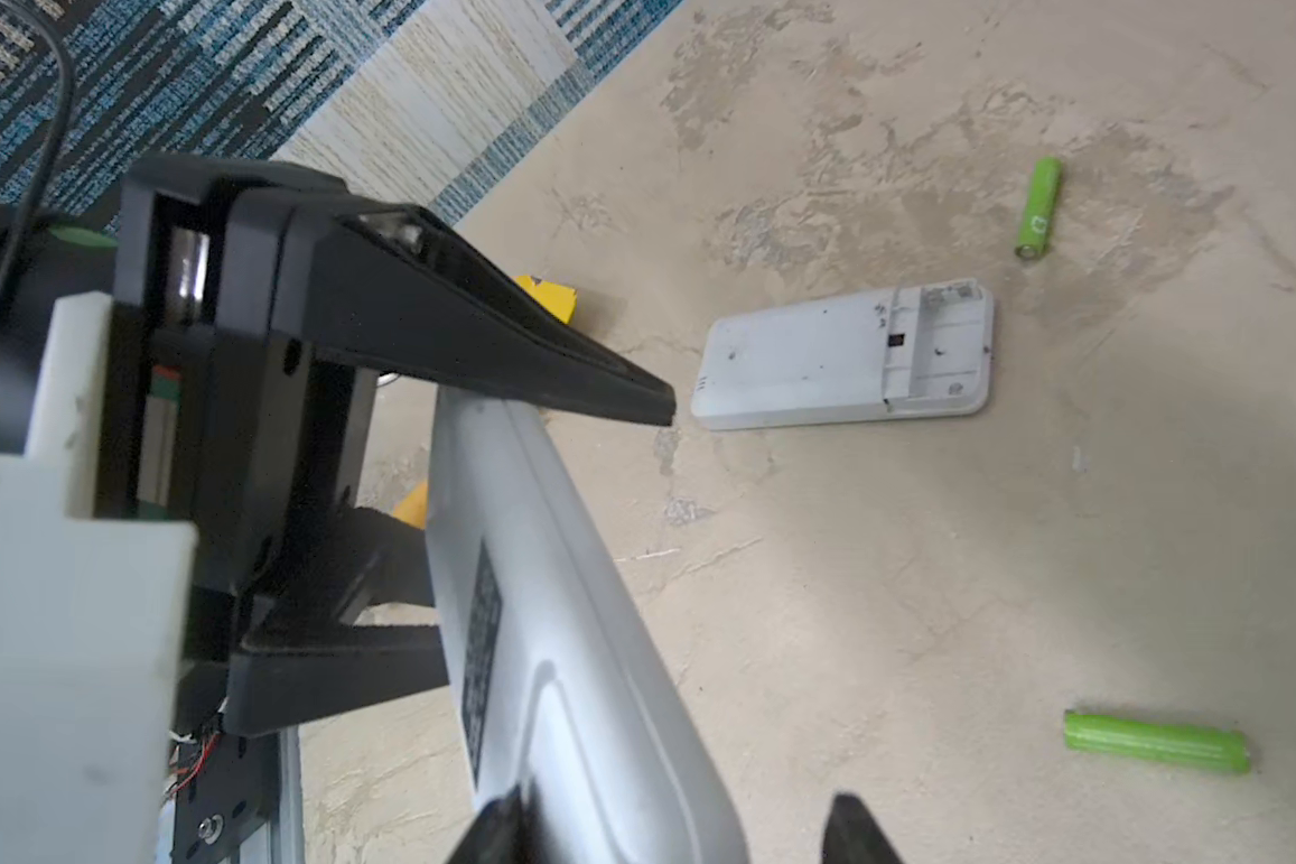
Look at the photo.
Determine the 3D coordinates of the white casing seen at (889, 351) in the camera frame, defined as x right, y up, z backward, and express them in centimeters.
(8.8, 2.5, -30.7)
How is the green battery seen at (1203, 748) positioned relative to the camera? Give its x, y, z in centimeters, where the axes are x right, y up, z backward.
(14.1, -8.2, -20.1)
